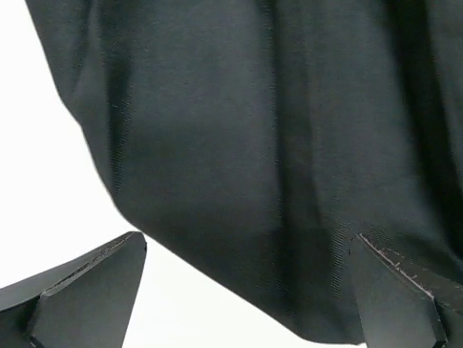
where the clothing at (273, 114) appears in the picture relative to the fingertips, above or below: above
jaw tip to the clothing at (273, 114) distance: 7.9cm
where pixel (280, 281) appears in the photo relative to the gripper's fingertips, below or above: below
